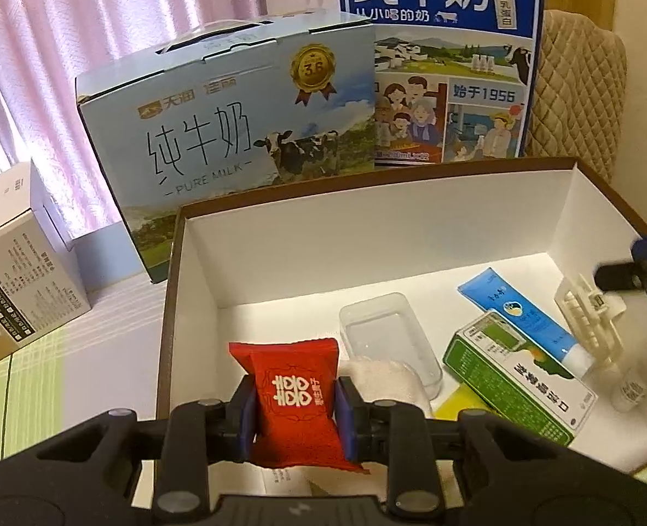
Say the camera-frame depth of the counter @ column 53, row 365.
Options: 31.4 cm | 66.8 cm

31.4 cm

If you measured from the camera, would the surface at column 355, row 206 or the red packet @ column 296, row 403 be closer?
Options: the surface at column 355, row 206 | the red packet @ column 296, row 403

the red packet @ column 296, row 403

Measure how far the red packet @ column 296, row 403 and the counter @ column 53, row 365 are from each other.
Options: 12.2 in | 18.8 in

12.2 in

